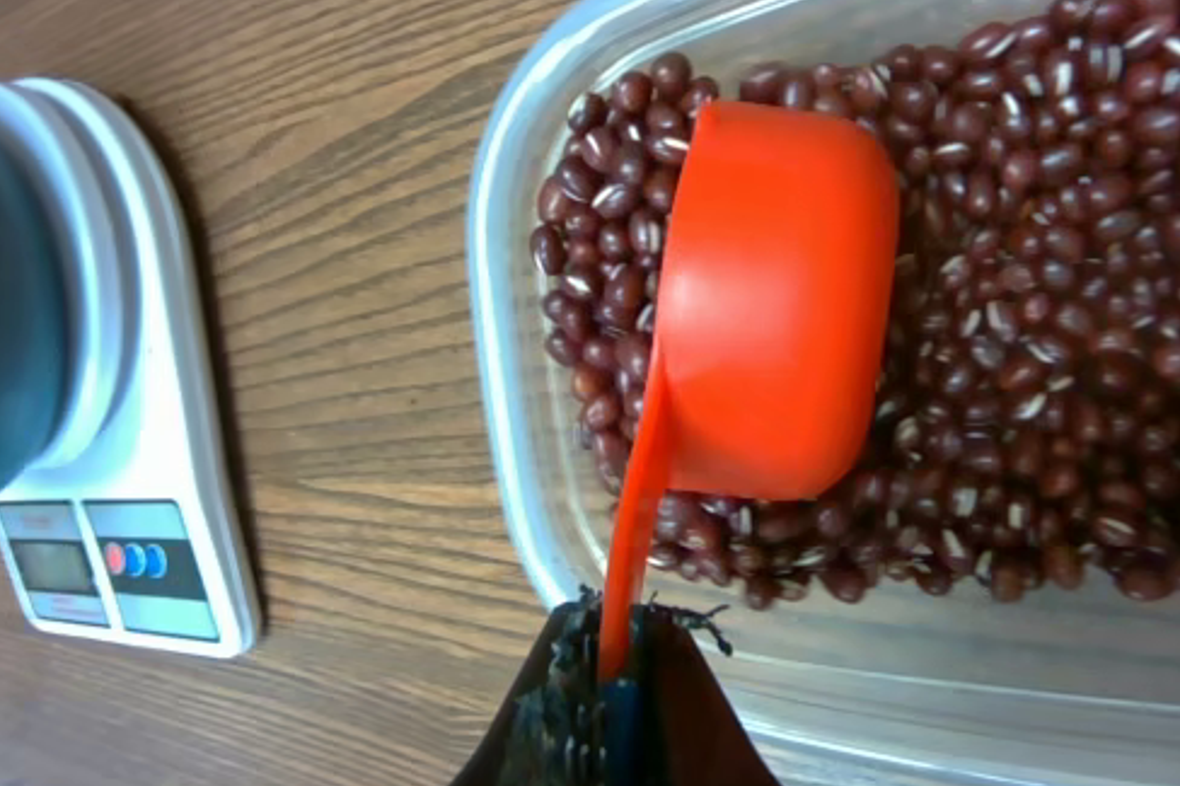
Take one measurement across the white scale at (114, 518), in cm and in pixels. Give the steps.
Physical size ≈ 21.4 cm
Edges: (32, 81), (139, 644)
Size in pixels = √((139 - 32)² + (644 - 81)²) = 573 px
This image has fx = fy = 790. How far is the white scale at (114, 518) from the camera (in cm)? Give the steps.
Distance = focal length · physical size / size in pixels = 790 · 21.4 / 573 = 29.5 cm
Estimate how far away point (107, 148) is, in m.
0.266
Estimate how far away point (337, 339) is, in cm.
25.6
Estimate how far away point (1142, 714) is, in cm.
15.5
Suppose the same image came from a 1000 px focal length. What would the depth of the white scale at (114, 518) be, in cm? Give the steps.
Distance = focal length · physical size / size in pixels = 1000 · 21.4 / 573 = 37.3 cm
